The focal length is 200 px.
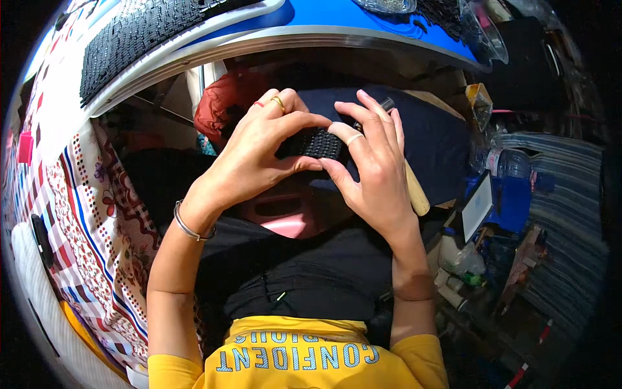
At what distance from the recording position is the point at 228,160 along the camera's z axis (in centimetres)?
16.7

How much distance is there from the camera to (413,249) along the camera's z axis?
226 mm

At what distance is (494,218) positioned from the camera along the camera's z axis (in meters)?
0.780

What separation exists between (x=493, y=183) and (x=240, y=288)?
1.156 meters

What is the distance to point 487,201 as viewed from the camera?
711mm

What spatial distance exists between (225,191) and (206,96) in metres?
0.459

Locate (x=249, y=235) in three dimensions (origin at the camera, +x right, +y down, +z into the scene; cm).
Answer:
(-13.4, 9.0, 43.0)

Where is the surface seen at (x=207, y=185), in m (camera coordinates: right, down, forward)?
(-0.098, -0.009, 0.175)

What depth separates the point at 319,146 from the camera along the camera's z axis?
199 millimetres

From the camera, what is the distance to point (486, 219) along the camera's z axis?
0.757 meters

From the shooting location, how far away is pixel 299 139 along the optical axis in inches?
7.46

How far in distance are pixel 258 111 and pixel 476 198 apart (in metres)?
0.971

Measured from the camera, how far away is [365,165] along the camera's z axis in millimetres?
180

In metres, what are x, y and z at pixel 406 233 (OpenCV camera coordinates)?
(0.111, 0.044, 0.208)

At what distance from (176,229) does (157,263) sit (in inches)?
2.85

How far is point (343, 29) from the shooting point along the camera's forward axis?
141 mm
